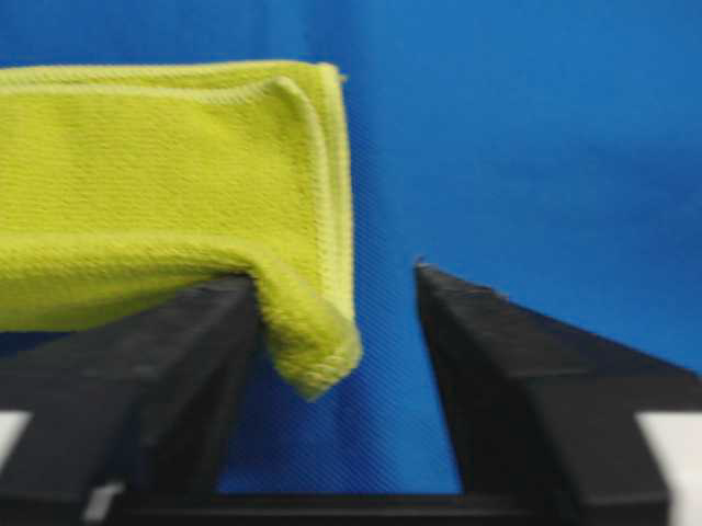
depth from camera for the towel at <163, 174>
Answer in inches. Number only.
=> 6.4
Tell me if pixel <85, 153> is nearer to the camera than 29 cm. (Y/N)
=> Y.
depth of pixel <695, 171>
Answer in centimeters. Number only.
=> 18.9
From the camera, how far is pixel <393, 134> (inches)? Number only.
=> 7.2
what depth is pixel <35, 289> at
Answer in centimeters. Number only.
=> 14.5
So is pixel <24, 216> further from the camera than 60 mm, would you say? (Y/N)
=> Y.
